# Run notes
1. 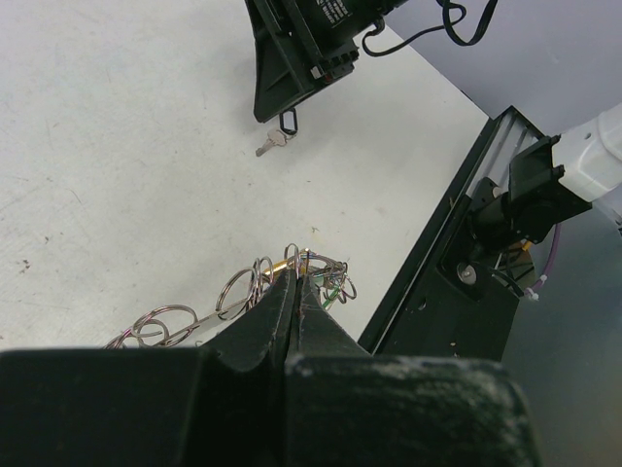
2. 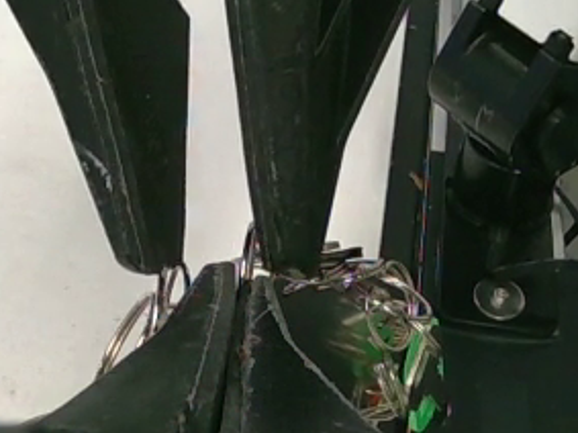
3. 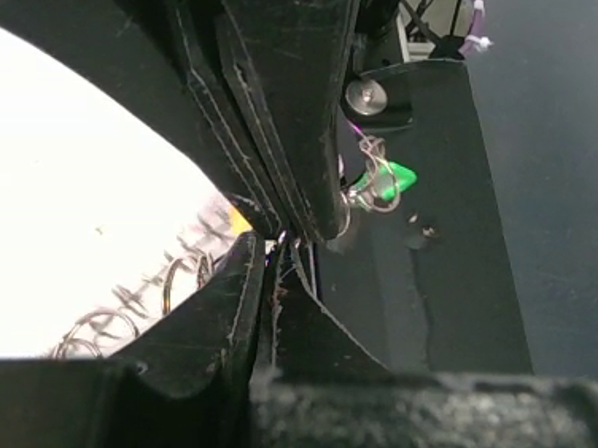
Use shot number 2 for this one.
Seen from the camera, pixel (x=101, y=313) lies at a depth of 48cm.
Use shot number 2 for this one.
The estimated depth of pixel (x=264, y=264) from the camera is 15cm.
